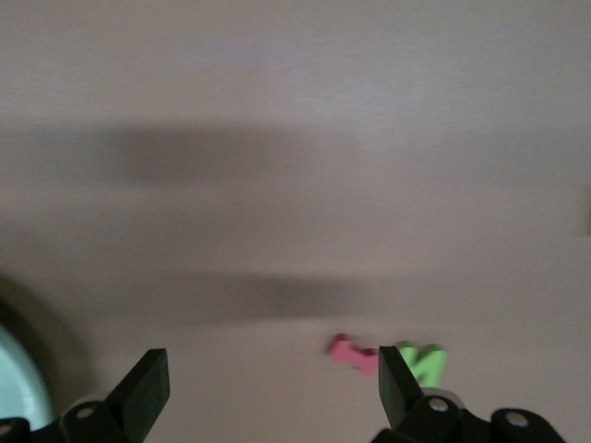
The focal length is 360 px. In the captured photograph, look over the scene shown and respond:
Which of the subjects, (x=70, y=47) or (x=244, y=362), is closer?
(x=70, y=47)

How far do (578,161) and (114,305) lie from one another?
292 mm

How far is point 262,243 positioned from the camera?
213 millimetres

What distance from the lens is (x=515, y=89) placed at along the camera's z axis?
19.6 cm

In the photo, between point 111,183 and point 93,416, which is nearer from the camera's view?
point 93,416

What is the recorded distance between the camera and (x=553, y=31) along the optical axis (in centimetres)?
18.9

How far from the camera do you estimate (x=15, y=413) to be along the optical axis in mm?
225

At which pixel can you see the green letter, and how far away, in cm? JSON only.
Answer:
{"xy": [421, 363], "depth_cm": 23.3}

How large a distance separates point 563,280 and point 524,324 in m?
0.038

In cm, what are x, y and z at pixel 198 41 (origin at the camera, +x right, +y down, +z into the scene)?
(-5.1, -9.4, 18.2)

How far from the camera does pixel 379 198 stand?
0.685 feet

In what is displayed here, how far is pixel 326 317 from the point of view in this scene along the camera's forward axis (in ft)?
0.748

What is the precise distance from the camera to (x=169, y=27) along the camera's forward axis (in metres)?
0.180

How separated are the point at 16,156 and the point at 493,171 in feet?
0.882

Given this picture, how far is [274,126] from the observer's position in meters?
0.195

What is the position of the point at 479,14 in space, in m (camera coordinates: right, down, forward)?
(0.095, -0.109, 0.185)

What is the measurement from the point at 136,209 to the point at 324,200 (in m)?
0.108
